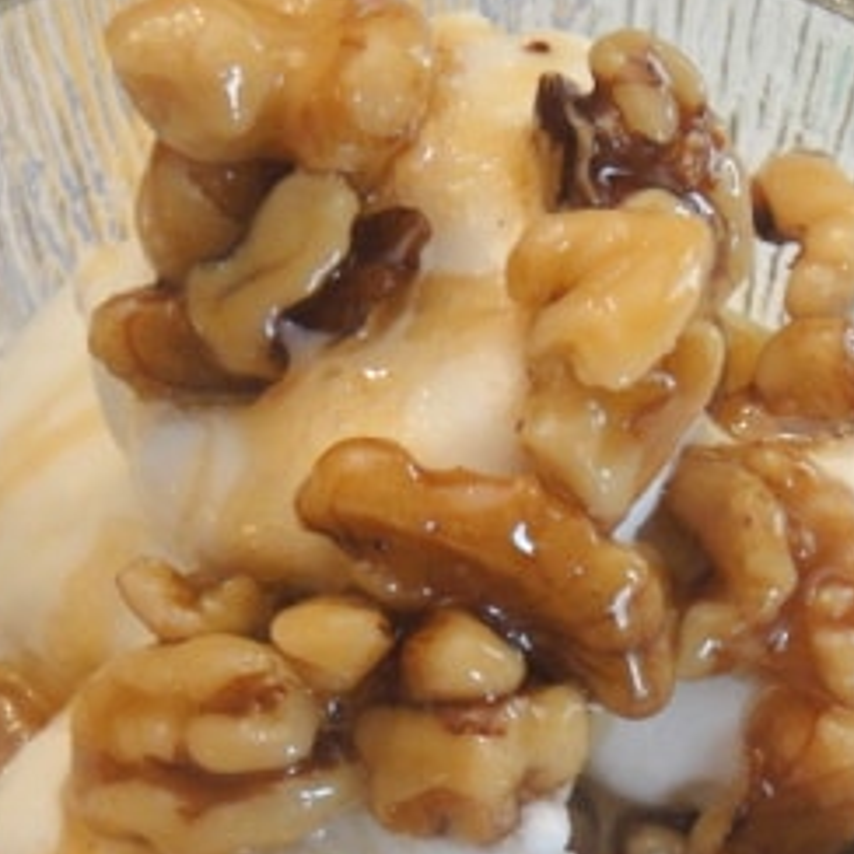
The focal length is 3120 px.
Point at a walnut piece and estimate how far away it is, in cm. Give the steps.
Pixel: (502, 565)
Edge pixels: (313, 470), (670, 656)
Apparent size = √((670 - 313)² + (656 - 470)²) = 403 px
Real size ≈ 2.8 cm
Depth = focal length × real size / apparent size = 3120 × 2.8 / 403 = 21.7 cm
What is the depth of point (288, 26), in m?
0.219
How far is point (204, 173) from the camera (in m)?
0.223
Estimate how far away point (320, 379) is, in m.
0.230
